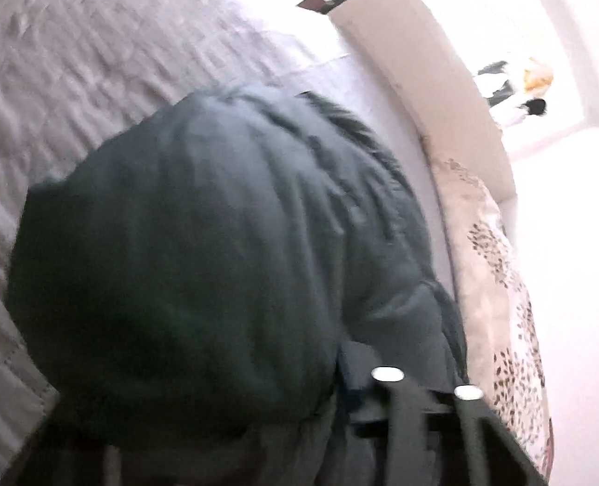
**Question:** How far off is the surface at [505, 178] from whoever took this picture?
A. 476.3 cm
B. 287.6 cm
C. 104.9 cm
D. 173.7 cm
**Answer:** D

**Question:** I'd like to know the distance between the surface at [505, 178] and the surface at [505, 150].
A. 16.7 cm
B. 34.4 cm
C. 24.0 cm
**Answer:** C

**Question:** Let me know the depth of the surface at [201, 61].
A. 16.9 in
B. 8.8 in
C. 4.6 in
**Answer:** B

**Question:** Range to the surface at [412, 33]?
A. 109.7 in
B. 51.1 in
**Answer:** B

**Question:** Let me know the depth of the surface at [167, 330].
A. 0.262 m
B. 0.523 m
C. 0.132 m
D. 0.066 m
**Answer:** D

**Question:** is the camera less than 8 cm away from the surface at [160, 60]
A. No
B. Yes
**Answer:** A

